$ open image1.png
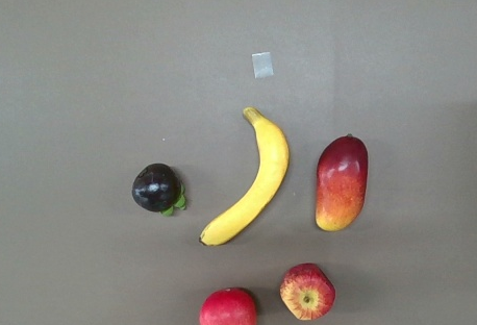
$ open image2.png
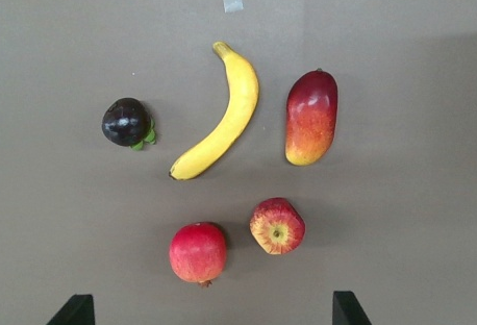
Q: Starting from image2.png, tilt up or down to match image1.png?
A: up
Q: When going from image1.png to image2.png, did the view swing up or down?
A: down
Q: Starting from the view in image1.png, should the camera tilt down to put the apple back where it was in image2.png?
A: yes
